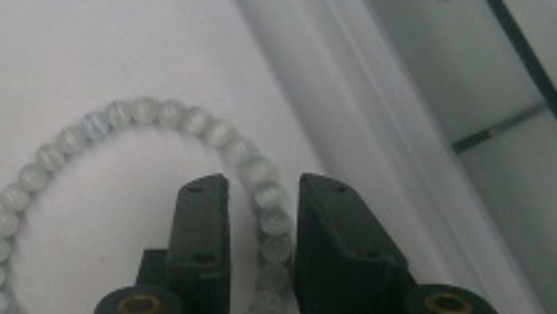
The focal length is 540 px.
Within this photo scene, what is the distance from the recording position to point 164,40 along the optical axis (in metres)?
0.122

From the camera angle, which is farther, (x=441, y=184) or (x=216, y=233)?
(x=441, y=184)

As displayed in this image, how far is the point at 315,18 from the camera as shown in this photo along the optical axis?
0.127 meters

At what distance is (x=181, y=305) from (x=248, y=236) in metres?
0.052

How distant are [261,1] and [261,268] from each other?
2.39 inches

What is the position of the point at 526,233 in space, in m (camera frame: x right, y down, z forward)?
(0.052, 0.016, 0.121)

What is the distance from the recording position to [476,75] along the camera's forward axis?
0.415 ft

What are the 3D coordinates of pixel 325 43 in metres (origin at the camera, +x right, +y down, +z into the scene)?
(0.010, -0.026, 0.126)

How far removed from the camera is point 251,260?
0.115 meters

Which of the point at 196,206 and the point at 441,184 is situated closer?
the point at 196,206

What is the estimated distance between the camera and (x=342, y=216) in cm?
8.3

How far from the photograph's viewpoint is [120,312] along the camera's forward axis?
0.062 metres

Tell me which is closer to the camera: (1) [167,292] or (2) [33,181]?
(1) [167,292]

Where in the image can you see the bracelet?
(50, 149)

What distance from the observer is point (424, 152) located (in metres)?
0.124

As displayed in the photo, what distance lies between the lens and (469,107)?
0.411 feet
